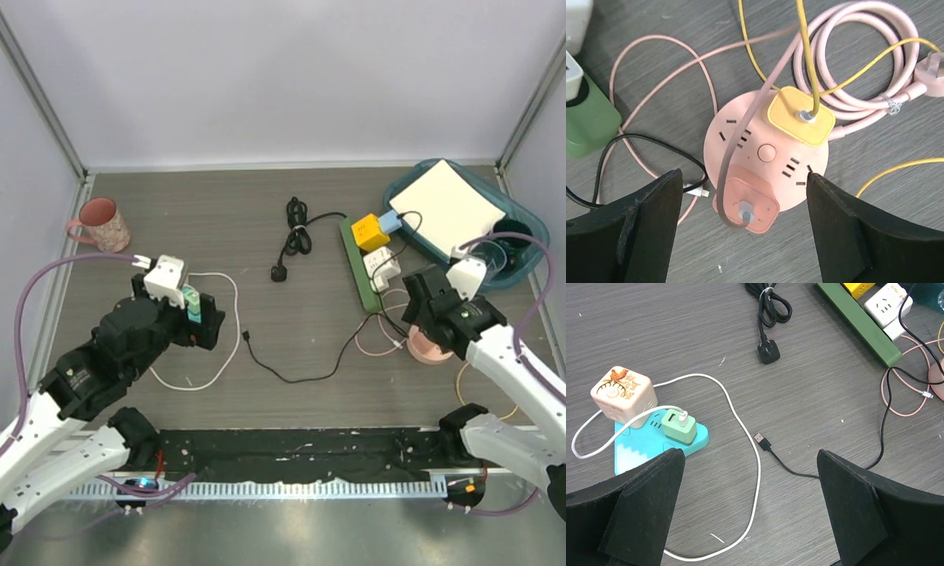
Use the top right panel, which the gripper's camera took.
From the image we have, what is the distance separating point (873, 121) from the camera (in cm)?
23.8

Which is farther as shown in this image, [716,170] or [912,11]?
[912,11]

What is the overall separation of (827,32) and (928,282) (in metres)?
0.214

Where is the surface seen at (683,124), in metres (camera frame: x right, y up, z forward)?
(-0.064, 0.015, 0.246)

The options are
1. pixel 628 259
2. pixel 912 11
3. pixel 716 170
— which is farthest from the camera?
pixel 912 11

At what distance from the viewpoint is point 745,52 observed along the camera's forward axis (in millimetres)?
241

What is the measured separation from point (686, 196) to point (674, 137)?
0.180 ft

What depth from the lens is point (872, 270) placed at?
0.071m

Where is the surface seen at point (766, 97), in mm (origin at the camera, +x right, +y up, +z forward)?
(8, 34, 215)

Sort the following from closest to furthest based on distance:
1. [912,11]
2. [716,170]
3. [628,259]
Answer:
1. [628,259]
2. [716,170]
3. [912,11]

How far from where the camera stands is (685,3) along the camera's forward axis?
235mm

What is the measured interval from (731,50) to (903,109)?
16.2 cm

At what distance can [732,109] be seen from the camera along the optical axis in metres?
0.216

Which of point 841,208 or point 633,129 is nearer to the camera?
point 841,208

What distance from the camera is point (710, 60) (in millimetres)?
241

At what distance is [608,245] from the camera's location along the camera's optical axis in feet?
0.227

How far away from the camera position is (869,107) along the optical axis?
0.231m

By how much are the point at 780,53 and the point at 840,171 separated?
0.119m

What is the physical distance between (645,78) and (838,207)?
0.206 m

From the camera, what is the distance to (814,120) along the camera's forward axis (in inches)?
6.97

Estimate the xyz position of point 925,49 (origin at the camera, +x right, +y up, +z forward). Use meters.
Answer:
(0.149, 0.080, 0.245)

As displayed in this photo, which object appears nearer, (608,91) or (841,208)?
(841,208)

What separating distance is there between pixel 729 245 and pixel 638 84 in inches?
6.59
